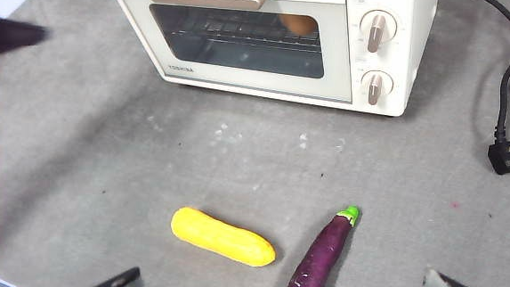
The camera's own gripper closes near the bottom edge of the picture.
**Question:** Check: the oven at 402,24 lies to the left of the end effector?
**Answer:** No.

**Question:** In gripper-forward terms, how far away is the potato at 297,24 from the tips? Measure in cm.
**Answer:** About 35.7 cm.

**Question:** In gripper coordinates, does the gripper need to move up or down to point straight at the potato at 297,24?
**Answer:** Up.

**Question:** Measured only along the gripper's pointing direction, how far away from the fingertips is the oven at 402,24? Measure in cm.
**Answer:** About 30.7 cm.

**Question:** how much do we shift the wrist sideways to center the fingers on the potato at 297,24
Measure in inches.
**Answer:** 0.6 in right.

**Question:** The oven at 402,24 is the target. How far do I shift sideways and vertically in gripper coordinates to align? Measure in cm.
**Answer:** 11.4 cm right, 8.9 cm up.

